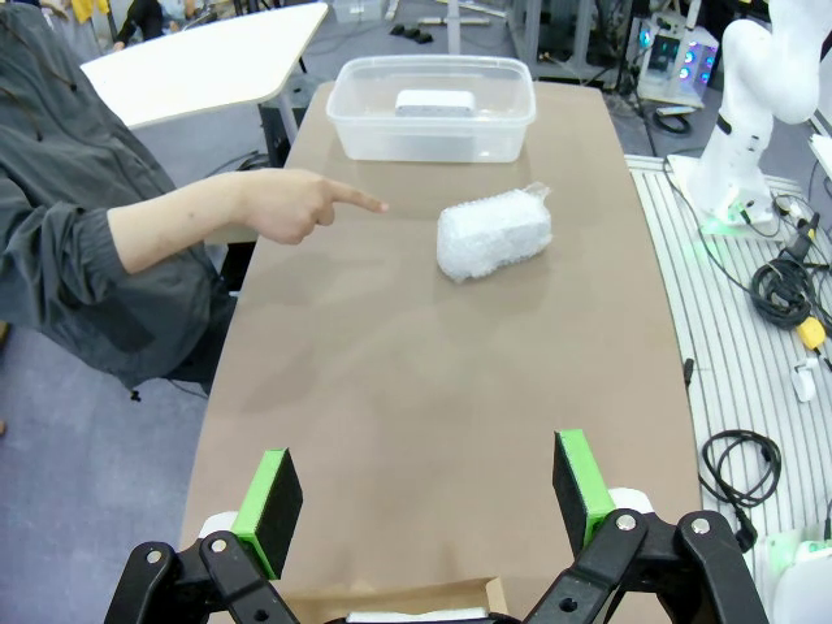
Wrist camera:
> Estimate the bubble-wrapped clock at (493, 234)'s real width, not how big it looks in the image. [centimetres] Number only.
9.1
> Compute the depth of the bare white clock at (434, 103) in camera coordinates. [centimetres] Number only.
72.8
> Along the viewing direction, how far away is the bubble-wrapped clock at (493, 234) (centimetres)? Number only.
57.2
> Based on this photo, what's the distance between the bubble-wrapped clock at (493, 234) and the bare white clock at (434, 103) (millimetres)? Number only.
305
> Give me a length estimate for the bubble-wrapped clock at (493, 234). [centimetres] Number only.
15.4
